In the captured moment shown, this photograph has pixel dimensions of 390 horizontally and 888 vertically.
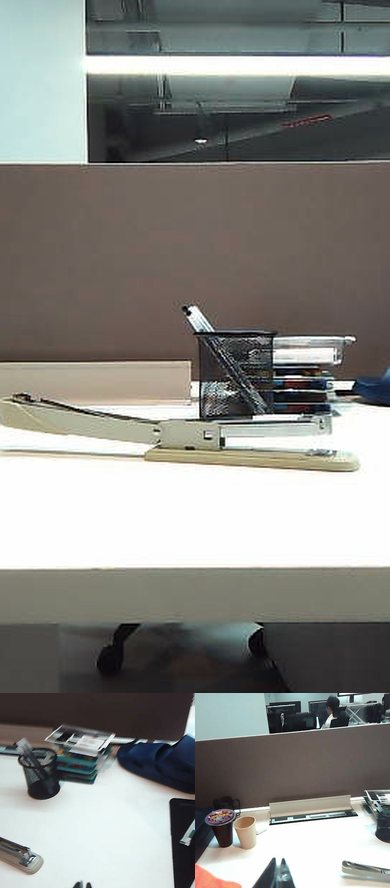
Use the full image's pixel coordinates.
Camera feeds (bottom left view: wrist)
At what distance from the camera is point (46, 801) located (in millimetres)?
615

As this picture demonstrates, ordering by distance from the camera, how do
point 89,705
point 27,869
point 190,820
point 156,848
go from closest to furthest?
point 27,869 < point 156,848 < point 190,820 < point 89,705

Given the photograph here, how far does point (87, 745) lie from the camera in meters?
0.68

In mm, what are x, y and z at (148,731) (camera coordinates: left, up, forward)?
(-162, 186, 782)

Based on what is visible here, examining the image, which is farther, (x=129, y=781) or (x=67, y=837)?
(x=129, y=781)

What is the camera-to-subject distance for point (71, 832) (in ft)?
1.75

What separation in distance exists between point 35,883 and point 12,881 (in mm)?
42

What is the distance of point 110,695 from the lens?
0.73 m

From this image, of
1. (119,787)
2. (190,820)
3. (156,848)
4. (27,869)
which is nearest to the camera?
(27,869)

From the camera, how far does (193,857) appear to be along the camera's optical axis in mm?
472

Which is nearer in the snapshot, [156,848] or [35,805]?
[156,848]

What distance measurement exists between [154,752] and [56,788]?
273 mm

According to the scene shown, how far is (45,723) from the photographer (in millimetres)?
832

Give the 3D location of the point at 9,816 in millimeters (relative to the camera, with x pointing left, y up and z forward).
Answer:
(203, -59, 579)

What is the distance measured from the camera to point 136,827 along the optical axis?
1.777 feet

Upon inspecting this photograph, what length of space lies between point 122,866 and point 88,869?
64 millimetres

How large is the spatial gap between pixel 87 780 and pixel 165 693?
331 mm

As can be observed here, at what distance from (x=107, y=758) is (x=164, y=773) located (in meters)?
0.20

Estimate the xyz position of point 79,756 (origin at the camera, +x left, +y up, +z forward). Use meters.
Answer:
(0.050, 0.093, 0.687)

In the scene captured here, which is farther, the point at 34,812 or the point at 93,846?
the point at 34,812

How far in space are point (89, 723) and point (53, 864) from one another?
49.0 cm

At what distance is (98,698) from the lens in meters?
0.74

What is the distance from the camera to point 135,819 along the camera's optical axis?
55.8 cm
